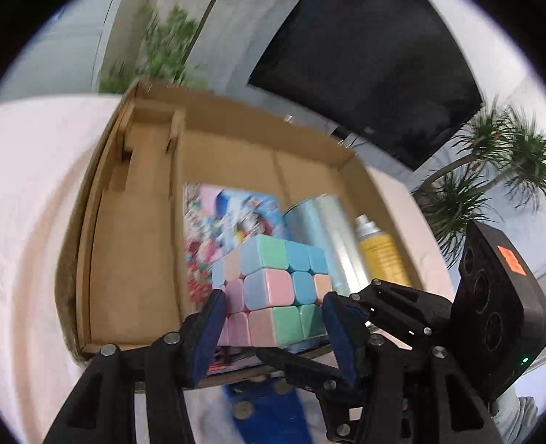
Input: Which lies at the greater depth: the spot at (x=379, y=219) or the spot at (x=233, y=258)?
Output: spot at (x=379, y=219)
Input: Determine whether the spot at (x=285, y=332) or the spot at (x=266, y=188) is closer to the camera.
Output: spot at (x=285, y=332)
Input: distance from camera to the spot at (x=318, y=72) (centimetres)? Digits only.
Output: 63.0
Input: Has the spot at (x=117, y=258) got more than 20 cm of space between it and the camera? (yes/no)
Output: no
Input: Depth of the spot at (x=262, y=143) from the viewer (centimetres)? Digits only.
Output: 38.1
